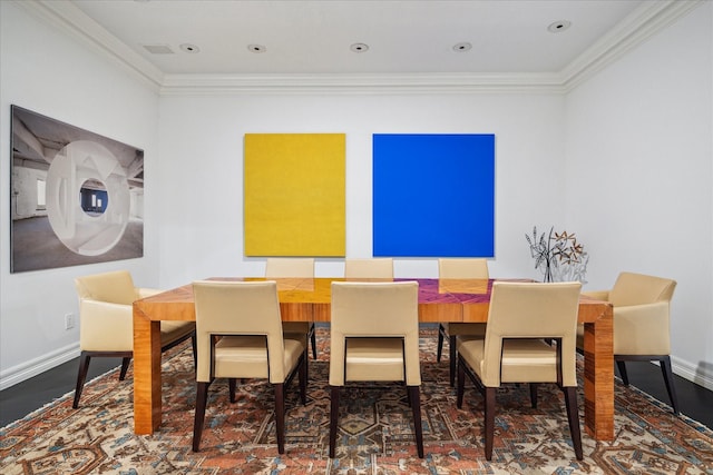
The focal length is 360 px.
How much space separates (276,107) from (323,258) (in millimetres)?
1966

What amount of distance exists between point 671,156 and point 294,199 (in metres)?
3.67

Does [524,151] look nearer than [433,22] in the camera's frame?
No

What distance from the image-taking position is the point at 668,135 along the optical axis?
300 centimetres

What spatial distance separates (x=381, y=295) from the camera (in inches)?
71.2

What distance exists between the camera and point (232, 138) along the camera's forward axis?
452 cm

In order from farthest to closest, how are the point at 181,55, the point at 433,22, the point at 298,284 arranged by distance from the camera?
1. the point at 181,55
2. the point at 433,22
3. the point at 298,284

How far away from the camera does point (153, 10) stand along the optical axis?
10.2ft

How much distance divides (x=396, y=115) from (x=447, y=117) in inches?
24.8

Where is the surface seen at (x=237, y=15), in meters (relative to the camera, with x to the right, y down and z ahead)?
(-1.03, -1.94, 3.15)

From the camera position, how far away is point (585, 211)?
4113mm

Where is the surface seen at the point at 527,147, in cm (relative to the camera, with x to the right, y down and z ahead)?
(211, -111, 446)

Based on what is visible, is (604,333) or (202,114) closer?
(604,333)

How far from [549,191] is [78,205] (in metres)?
5.07

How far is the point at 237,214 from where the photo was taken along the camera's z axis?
4.53 meters

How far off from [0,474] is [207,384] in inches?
38.5

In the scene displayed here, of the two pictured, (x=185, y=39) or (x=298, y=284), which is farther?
(x=185, y=39)

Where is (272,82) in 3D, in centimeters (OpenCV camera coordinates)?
(-102, -187, 437)

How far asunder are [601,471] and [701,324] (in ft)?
5.88

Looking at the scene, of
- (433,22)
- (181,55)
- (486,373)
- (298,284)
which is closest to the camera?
(486,373)

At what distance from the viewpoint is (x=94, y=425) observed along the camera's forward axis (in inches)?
85.0

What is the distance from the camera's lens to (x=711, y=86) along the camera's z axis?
2645 mm

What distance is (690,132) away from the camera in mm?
2820
